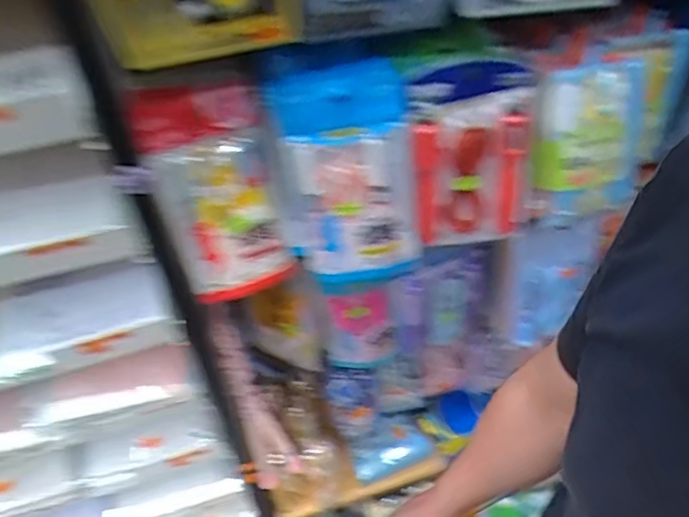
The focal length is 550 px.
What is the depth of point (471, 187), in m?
0.724
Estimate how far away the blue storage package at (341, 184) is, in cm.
73.4
